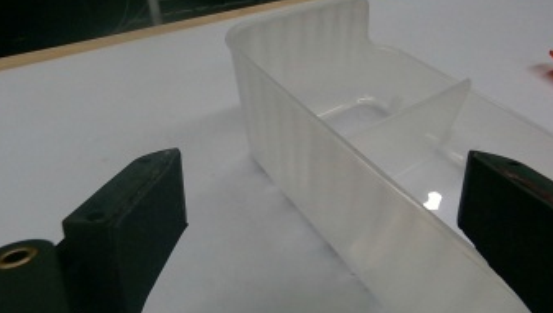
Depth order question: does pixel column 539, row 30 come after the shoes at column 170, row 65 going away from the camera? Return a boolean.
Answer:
shoes not visible
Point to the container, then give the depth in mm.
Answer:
column 366, row 141, 203 mm
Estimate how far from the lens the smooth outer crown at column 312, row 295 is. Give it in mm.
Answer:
can't see any smooth outer crown
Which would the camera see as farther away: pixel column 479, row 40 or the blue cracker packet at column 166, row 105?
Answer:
no blue cracker packet in view
